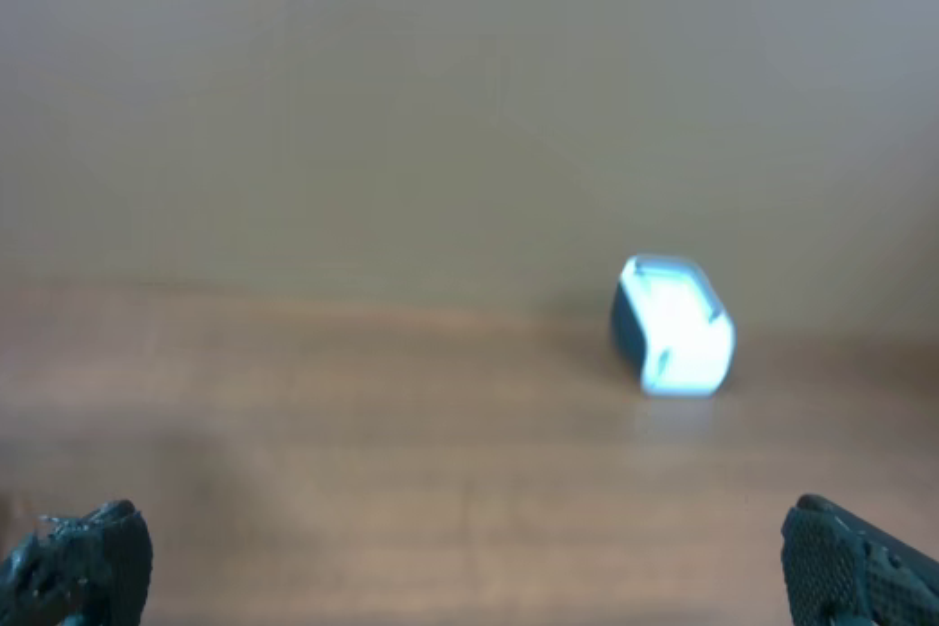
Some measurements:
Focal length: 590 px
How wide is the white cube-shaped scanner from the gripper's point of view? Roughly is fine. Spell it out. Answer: One hundred fourteen millimetres
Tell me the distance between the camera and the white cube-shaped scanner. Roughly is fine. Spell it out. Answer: Five hundred forty-one millimetres
